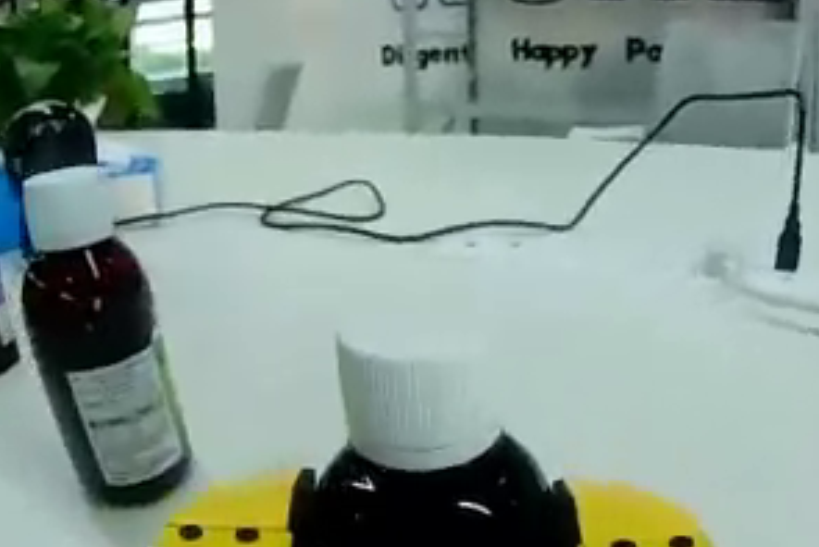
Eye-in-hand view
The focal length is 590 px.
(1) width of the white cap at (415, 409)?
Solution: 2.2 cm
